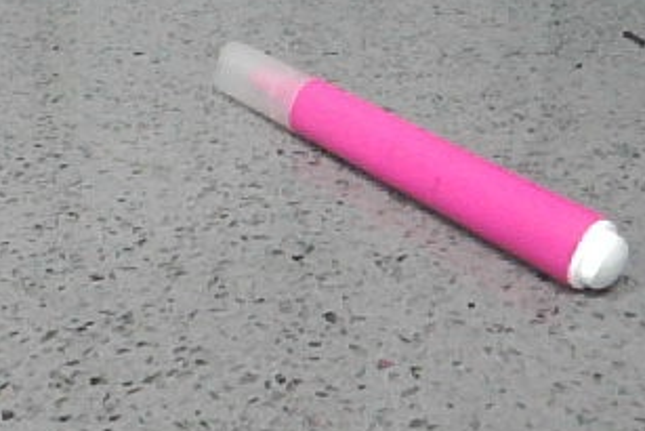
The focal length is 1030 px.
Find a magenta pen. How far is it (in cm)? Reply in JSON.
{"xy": [419, 165], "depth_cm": 24.0}
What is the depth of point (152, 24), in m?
0.352
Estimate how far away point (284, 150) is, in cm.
27.6
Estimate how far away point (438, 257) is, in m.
0.232
